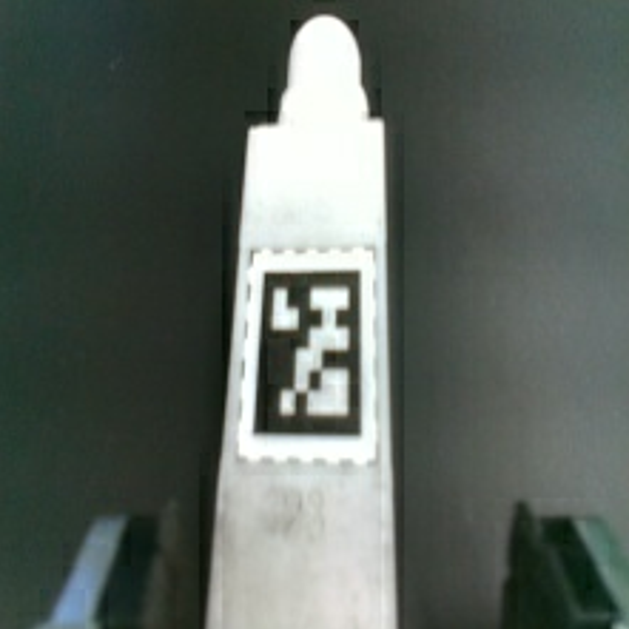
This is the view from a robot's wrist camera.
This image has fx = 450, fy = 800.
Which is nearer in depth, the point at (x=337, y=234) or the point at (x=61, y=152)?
The point at (x=337, y=234)
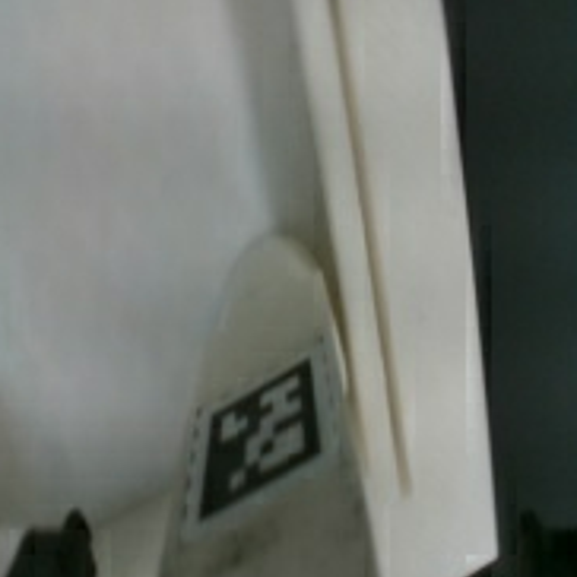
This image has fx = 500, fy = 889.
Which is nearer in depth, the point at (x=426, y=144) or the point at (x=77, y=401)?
The point at (x=426, y=144)
